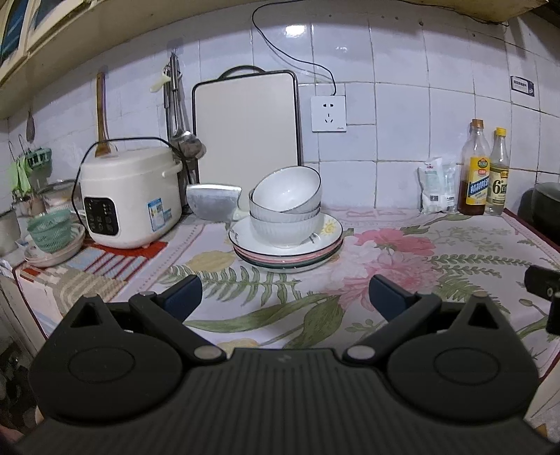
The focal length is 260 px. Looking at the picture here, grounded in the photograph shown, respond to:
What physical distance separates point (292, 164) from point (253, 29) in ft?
1.27

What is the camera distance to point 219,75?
62.0 centimetres

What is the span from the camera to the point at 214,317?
33.8 centimetres

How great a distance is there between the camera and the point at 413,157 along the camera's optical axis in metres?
0.63

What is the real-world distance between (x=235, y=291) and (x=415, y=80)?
65.5cm

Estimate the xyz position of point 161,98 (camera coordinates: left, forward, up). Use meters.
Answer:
(0.358, 0.660, 0.353)

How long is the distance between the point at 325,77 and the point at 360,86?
9.1 centimetres

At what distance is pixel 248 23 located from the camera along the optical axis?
0.56 m

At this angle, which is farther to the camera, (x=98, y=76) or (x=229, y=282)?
(x=98, y=76)

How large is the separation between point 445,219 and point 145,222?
0.73 m

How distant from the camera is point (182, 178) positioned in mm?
693

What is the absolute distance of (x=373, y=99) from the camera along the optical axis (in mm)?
594

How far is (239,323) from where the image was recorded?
12.83 inches

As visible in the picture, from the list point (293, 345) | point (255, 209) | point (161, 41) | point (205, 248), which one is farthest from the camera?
point (161, 41)

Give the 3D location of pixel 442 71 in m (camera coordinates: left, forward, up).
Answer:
(-0.433, 0.527, 0.392)

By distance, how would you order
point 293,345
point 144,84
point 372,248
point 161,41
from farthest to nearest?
point 144,84
point 161,41
point 372,248
point 293,345

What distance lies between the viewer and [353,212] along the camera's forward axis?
672 millimetres

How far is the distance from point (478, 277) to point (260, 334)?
0.37 m

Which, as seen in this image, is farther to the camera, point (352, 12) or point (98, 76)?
point (98, 76)

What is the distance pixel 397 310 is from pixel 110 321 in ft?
0.38

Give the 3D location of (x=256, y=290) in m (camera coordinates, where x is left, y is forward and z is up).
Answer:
(0.040, 0.395, -0.114)

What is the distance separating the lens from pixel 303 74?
595 mm

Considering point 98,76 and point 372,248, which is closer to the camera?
point 372,248
